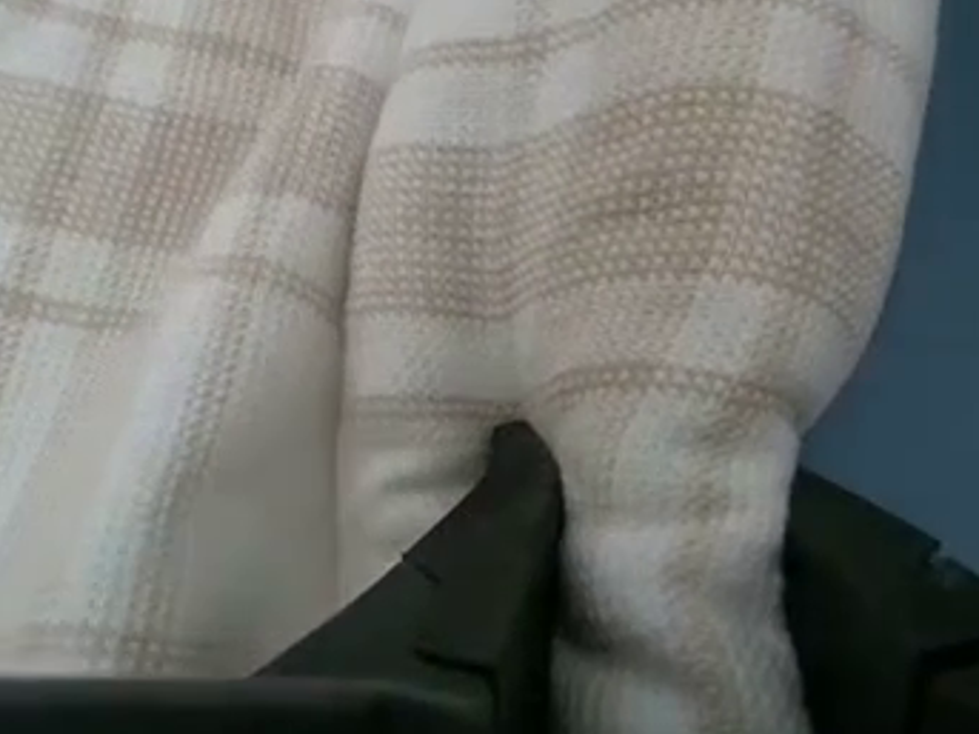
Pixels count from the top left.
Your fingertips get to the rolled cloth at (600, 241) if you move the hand 0.2 in to the left, 1.3 in up and 0.3 in back.
